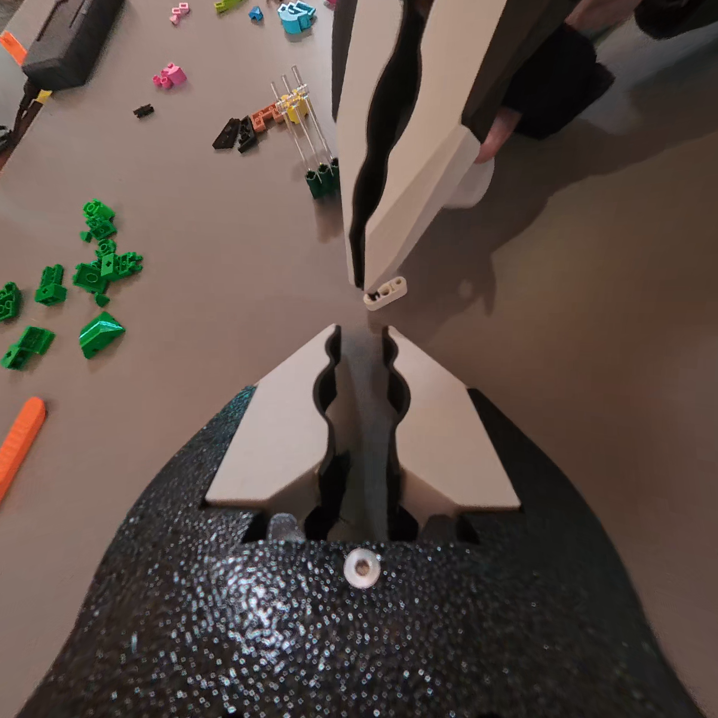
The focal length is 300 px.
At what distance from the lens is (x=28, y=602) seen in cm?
16.1

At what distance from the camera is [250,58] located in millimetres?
244

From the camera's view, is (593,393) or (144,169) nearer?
(593,393)

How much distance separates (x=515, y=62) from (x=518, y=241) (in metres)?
0.085

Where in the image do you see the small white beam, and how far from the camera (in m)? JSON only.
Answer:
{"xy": [384, 297], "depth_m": 0.153}

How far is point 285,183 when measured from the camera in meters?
0.199

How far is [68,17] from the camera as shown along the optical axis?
11.45 inches

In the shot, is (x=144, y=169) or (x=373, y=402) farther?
(x=144, y=169)

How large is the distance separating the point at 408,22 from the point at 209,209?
163 millimetres

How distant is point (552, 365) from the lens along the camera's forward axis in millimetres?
134

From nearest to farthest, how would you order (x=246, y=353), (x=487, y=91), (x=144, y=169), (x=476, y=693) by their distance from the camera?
(x=476, y=693)
(x=487, y=91)
(x=246, y=353)
(x=144, y=169)

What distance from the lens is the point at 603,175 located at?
151mm

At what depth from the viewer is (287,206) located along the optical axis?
19.4 centimetres

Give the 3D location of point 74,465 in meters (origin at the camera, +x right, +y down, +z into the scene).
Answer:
(-0.168, 0.063, 0.178)

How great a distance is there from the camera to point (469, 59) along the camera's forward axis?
85mm

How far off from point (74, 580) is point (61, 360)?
134 mm

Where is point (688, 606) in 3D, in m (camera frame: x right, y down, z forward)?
(0.113, 0.085, 0.103)

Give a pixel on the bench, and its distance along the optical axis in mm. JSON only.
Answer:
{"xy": [582, 349], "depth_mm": 132}

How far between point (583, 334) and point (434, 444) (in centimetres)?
10.4
